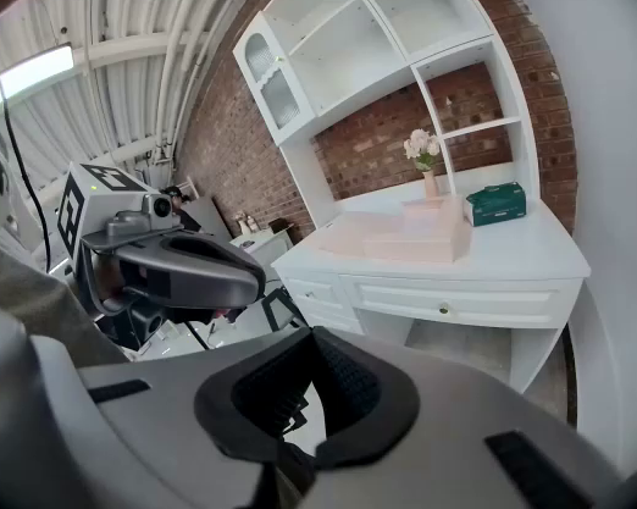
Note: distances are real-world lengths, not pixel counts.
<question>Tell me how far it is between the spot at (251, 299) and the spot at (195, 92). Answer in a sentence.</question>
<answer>The distance of the spot at (251, 299) from the spot at (195, 92) is about 263.6 centimetres.</answer>
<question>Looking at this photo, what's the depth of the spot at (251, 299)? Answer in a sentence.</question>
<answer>Relative to the camera, the spot at (251, 299) sits at a depth of 11.7 centimetres.</answer>
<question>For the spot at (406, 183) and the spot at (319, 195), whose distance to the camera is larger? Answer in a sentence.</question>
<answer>Depth comparison of the spot at (406, 183) and the spot at (319, 195): the farther is the spot at (319, 195).</answer>
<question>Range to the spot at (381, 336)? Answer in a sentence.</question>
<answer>The distance from the camera to the spot at (381, 336) is 77.1 centimetres.</answer>
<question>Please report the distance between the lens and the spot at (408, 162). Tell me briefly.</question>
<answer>The depth of the spot at (408, 162) is 82.0 centimetres.</answer>
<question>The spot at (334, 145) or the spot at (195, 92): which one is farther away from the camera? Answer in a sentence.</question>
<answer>In terms of distance to the camera, between the spot at (334, 145) and the spot at (195, 92) the larger belongs to the spot at (195, 92).</answer>
